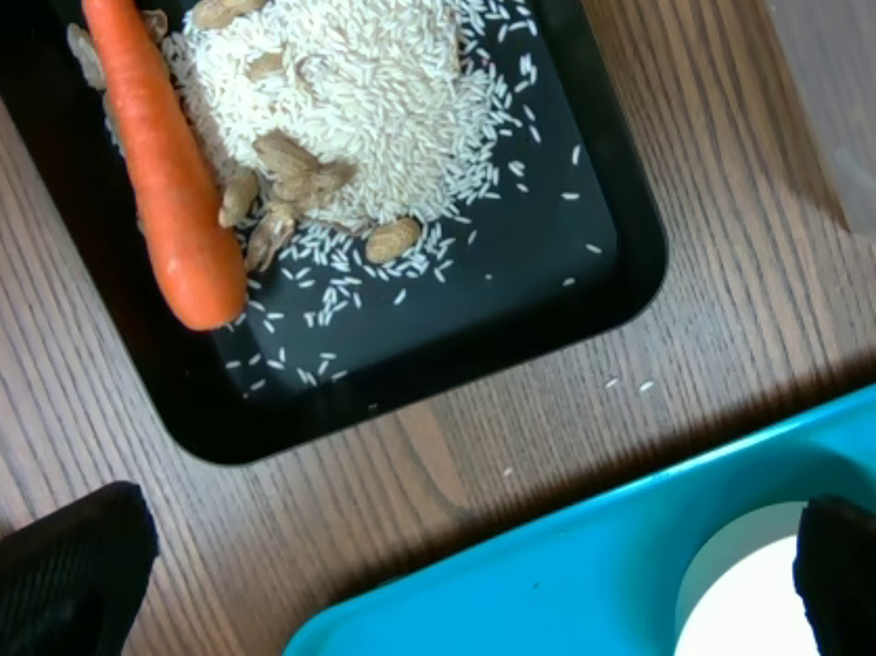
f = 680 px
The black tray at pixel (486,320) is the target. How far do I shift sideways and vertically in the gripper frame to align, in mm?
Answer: right by 4 / down by 60
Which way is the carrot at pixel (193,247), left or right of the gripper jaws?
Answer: left
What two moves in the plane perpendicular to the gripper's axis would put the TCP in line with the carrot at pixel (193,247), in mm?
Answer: left by 99 / down by 22
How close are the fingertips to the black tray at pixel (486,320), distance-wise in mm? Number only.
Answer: 174
